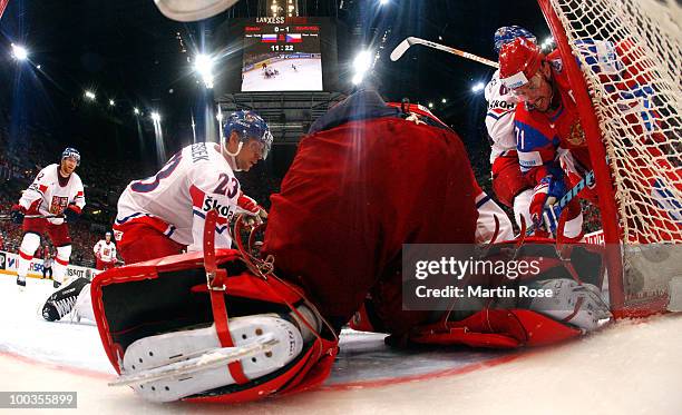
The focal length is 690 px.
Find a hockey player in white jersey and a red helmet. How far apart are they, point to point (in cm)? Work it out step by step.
Hockey player in white jersey: at (181, 205), depth ~ 369.0 cm
Red helmet: at (519, 62), depth ~ 289.0 cm
Difference across the image ~ 170.6 cm
Depth difference = 369.0 - 289.0 = 80.0 cm
Total distance = sqrt(difference across the image**2 + depth difference**2) = sqrt(170.6**2 + 80.0**2) = 188.4 cm
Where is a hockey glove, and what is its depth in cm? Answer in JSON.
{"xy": [546, 203], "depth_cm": 369.3}
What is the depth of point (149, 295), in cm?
191.7
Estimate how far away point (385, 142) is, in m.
2.030
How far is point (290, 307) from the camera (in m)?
1.921
